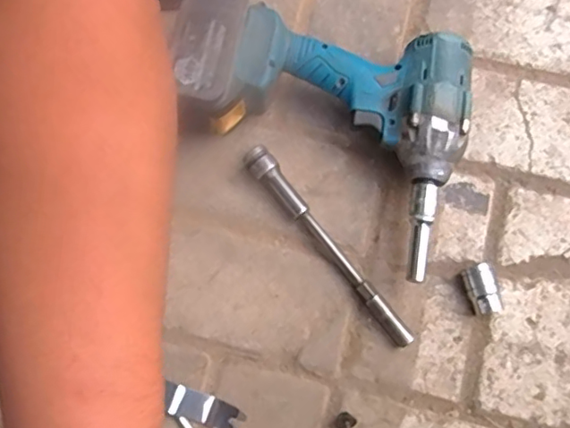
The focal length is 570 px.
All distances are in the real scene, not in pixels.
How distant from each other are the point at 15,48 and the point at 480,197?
1.313 feet

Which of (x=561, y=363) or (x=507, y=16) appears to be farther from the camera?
(x=507, y=16)

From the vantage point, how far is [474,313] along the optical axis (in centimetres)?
46.1

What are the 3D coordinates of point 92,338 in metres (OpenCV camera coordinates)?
(-0.063, 0.041, 0.188)

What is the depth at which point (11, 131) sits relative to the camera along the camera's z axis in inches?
6.97

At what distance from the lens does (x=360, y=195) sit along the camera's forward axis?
48.8 cm

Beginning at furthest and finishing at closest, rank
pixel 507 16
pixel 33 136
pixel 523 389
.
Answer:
pixel 507 16, pixel 523 389, pixel 33 136

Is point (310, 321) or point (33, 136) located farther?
point (310, 321)

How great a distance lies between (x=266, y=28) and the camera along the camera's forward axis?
17.93 inches

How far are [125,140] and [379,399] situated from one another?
342 mm

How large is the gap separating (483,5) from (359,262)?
26.8cm

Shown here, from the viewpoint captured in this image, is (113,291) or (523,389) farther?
(523,389)

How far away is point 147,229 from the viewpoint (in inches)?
7.64

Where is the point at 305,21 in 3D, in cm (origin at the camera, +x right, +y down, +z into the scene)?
(1.9, -17.9, 53.3)

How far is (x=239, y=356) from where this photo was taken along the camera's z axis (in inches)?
18.10

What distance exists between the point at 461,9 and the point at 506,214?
0.644ft

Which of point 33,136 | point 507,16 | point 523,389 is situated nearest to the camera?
point 33,136

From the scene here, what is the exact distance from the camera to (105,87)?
7.00 inches

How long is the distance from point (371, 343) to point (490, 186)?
0.551 ft

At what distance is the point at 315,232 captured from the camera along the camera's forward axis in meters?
0.472

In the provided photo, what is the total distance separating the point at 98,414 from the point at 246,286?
28.5 cm

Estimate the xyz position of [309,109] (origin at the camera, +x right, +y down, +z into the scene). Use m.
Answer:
(0.022, -0.094, 0.514)

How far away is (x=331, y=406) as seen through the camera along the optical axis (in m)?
0.451
